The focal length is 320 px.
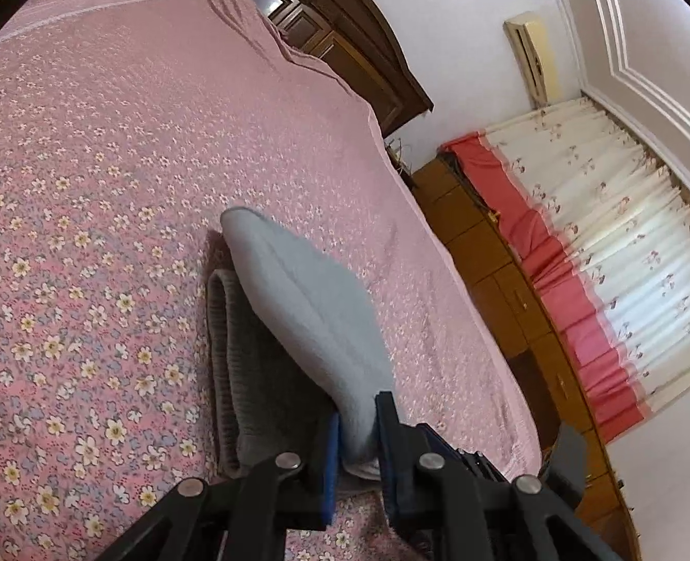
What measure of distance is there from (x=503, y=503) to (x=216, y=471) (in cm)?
15.3

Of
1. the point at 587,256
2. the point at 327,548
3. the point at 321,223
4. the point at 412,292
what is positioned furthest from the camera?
the point at 587,256

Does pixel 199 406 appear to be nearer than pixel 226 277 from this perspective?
Yes

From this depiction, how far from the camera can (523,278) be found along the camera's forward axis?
6.736 ft

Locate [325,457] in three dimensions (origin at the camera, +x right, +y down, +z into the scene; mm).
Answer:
(-6, 50, 79)

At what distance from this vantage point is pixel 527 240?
7.511 ft

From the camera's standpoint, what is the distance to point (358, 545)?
17.7cm

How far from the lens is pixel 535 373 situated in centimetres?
177.3

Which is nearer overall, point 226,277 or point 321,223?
point 226,277

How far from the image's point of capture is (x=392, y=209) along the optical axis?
910mm

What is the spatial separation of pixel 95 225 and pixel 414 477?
230 millimetres

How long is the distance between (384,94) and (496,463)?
2.39 metres

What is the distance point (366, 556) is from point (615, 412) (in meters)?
2.56

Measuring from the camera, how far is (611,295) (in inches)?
73.00

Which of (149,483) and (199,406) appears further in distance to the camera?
(199,406)

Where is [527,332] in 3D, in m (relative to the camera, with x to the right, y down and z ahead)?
(1.272, 0.331, 1.898)

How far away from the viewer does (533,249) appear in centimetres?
224.5

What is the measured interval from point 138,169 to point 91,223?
0.08 metres

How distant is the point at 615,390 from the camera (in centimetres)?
160.6

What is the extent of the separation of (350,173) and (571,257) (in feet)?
7.26

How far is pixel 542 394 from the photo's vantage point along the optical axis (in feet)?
5.56

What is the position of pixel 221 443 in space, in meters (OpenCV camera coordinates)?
(-0.072, 0.091, 0.153)

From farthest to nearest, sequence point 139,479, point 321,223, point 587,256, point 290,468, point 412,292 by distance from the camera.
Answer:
point 587,256
point 412,292
point 321,223
point 139,479
point 290,468
